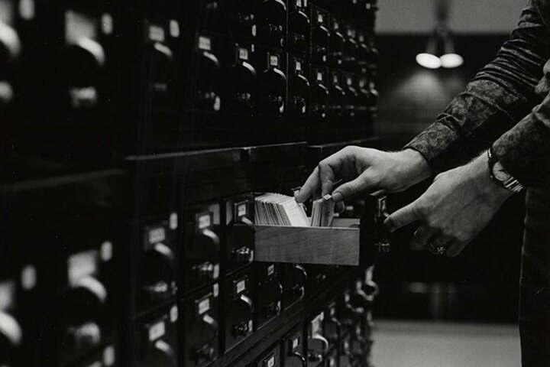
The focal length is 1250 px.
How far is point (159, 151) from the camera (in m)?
1.52
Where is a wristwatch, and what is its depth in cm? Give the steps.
Position in the image: (502, 174)
Edges: (487, 151), (517, 192)
Span in pixels = √((517 - 487)² + (192 - 151)²) = 51 px
Actual span ≈ 6.8 cm
Distance = focal length × actual span / span in pixels = 1250 × 6.8 / 51 = 166.7 cm
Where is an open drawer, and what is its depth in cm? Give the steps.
Position in the image: (311, 244)
Edges: (256, 244), (367, 244)
Span in pixels = 367 - 256 = 111 px
Actual span ≈ 15.8 cm
Distance = focal length × actual span / span in pixels = 1250 × 15.8 / 111 = 177.9 cm
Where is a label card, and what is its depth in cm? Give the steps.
Position in the image: (82, 264)
Edges: (69, 276), (97, 251)
Span in pixels = √((97 - 69)² + (276 - 251)²) = 38 px
Actual span ≈ 4.2 cm
Distance = focal length × actual span / span in pixels = 1250 × 4.2 / 38 = 138.2 cm
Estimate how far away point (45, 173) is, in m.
1.36
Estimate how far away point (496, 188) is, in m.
1.70
